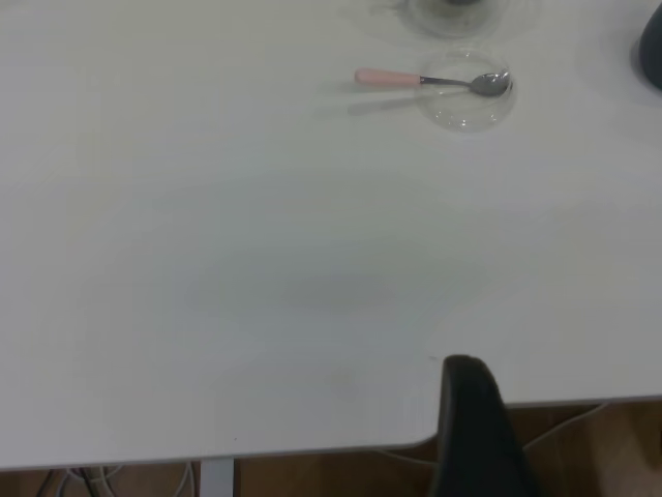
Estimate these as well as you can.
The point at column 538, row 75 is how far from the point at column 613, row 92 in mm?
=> roughly 67 mm
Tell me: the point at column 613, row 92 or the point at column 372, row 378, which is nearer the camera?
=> the point at column 372, row 378
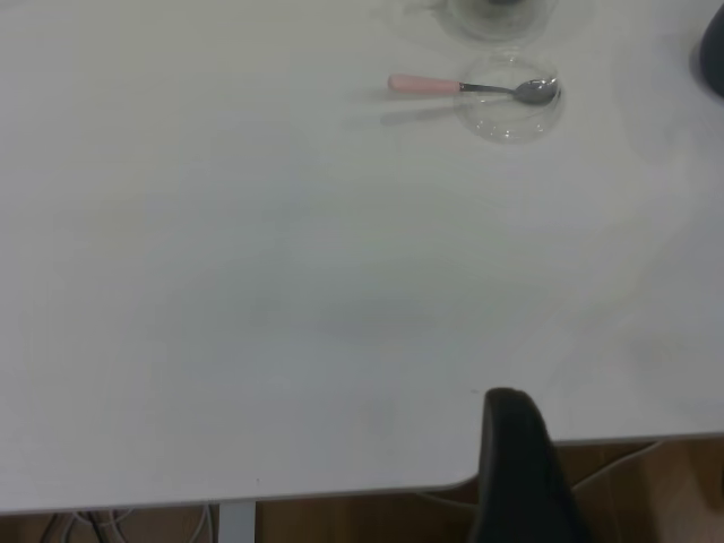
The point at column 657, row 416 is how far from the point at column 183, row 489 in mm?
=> roughly 313 mm
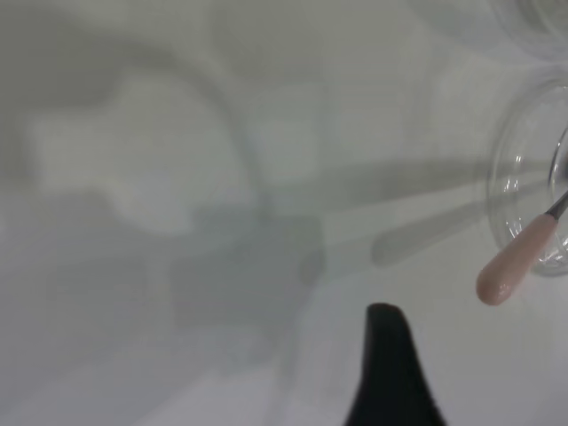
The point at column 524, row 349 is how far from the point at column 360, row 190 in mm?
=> roughly 130 mm
